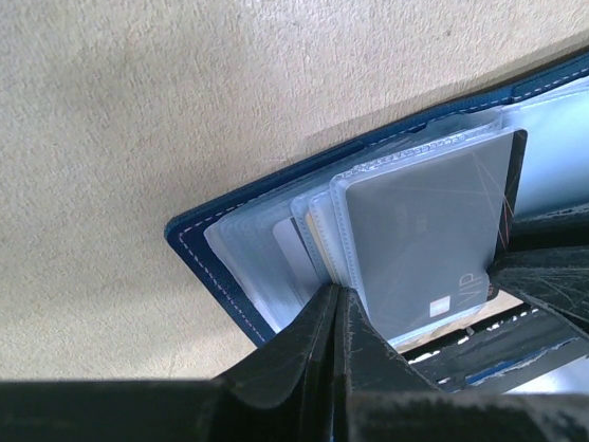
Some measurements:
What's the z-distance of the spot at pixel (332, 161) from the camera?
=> 0.124 m.
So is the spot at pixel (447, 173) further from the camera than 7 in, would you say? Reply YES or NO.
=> NO.
